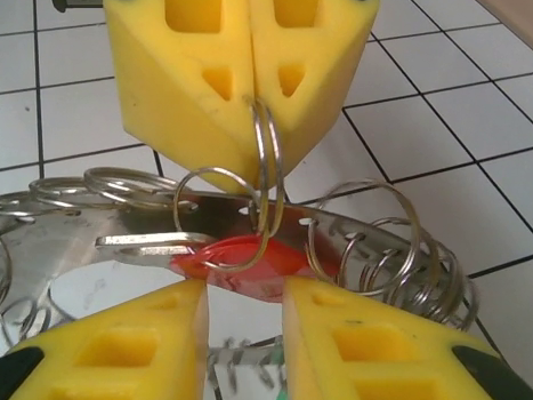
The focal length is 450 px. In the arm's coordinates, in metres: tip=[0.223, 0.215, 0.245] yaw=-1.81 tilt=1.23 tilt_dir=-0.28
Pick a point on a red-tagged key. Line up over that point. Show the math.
Red-tagged key: at (241, 248)
Going straight down, the gripper lands: below the picture
Error right in the picture ≈ -0.003 m
Error up in the picture ≈ 0.008 m
Picture right, in the arm's axes = (cos(yaw), sin(yaw)) = (cos(-1.81), sin(-1.81)) = (-0.237, -0.972)
Picture up, in the arm's axes = (-sin(yaw), cos(yaw)) = (0.972, -0.237)
Move = error right * picture right + error up * picture up = -0.003 * (-0.237, -0.972) + 0.008 * (0.972, -0.237) = (0.008, 0.001) m
Target = tip + move = (0.223, 0.215) + (0.008, 0.001) = (0.231, 0.216) m
Length of the move = sqrt(0.008^2 + 0.001^2) = 0.008 m
Lined up to begin with (within 0.02 m)? 0.008 < 0.02, so yes
